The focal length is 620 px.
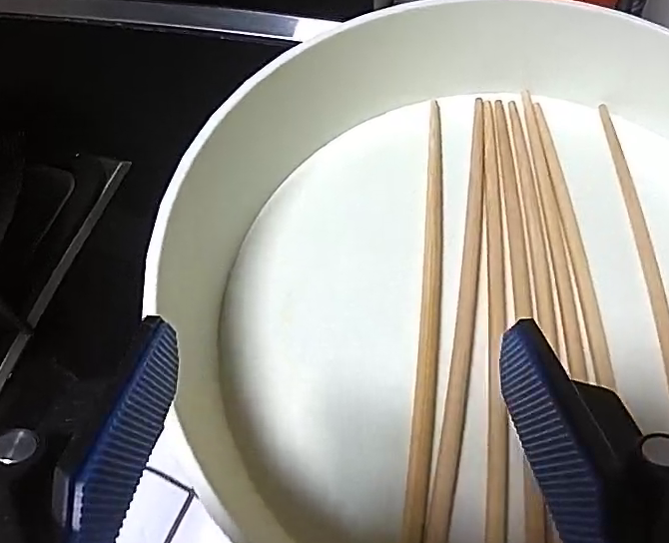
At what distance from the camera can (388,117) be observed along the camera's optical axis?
30.4 cm

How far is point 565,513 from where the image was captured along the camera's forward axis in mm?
82

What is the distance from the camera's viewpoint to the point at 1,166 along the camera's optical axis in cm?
27.6

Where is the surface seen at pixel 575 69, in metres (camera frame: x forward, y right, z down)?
(0.287, 0.126, -0.101)

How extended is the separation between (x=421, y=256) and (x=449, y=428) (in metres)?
0.079

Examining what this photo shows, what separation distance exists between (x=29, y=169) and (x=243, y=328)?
18.4cm

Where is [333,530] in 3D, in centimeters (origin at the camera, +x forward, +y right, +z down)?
(20.4, -0.1, 9.2)

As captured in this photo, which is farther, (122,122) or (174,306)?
(122,122)

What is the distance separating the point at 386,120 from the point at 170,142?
129 mm

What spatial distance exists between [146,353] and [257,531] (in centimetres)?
9.3

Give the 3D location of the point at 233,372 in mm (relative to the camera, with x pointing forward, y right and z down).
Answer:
(237, -39, 40)

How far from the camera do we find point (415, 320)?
247 mm

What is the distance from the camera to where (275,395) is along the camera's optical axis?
232mm

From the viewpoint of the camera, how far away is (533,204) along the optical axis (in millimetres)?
267

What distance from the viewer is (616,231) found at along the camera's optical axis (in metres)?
0.262

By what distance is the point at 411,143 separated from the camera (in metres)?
0.295

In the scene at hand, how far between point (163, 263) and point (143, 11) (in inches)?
11.70

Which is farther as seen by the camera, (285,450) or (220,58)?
(220,58)

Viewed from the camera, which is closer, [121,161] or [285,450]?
[285,450]

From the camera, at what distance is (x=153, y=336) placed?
4.10 inches

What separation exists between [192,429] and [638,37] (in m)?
0.265

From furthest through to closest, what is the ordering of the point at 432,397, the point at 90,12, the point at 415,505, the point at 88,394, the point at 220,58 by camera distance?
the point at 90,12 → the point at 220,58 → the point at 432,397 → the point at 415,505 → the point at 88,394

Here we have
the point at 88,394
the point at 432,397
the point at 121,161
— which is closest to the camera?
the point at 88,394
